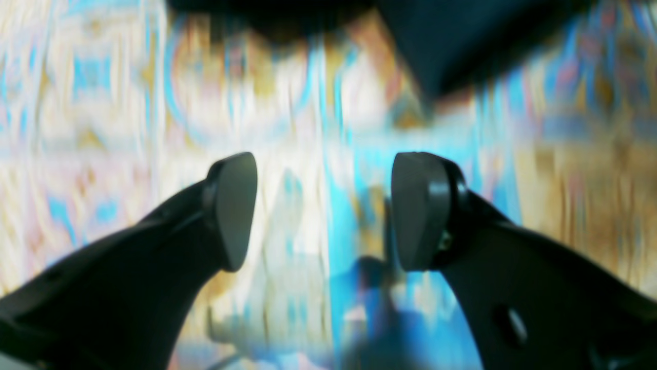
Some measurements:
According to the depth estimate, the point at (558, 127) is 14.6 cm from the camera.
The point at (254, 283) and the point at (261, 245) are 2.0 cm apart.
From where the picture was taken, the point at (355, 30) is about 16.3 cm away.
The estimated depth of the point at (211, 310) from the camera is 14.6 cm.
